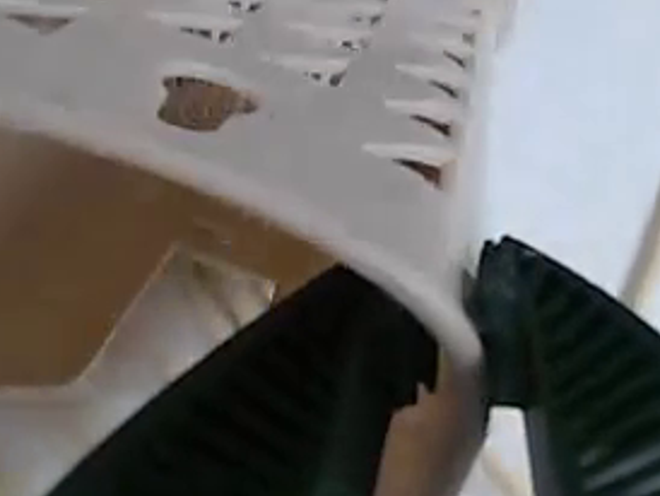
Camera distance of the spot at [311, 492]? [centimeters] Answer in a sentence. The distance from the camera to the spot at [311, 492] is 9.6 centimetres.
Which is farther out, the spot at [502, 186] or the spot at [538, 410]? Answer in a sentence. Out of the spot at [502, 186] and the spot at [538, 410], the one further from the camera is the spot at [502, 186].
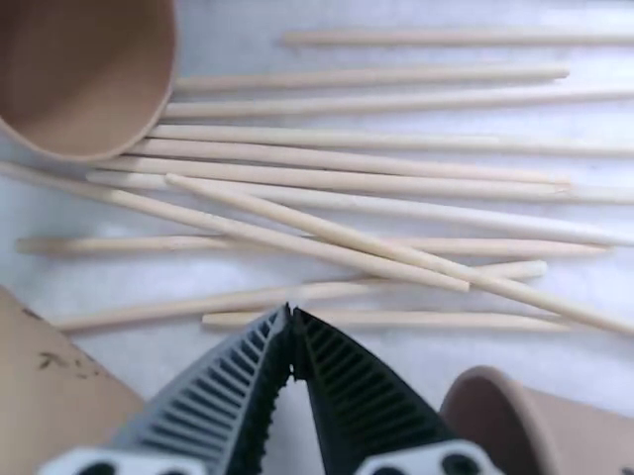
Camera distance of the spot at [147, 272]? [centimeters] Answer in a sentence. The distance from the camera to the spot at [147, 272] is 15.1 centimetres.
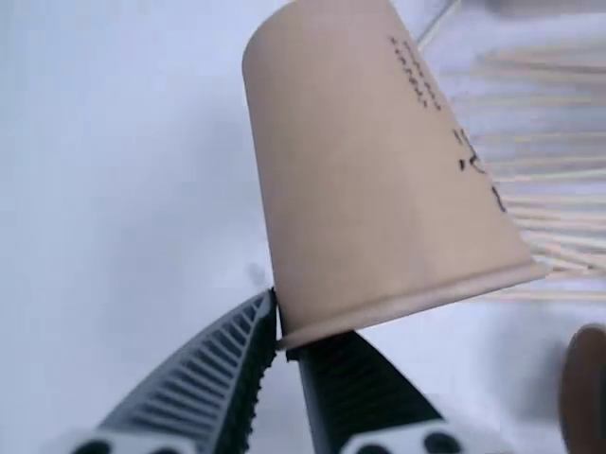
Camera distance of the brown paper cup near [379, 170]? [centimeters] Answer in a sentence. The distance from the camera to the brown paper cup near [379, 170] is 10.4 centimetres.
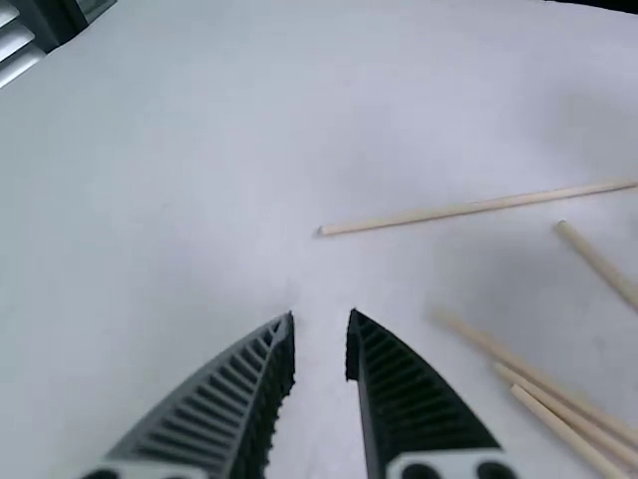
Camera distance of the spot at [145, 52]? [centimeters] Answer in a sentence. The distance from the camera to the spot at [145, 52] is 40.3 centimetres.
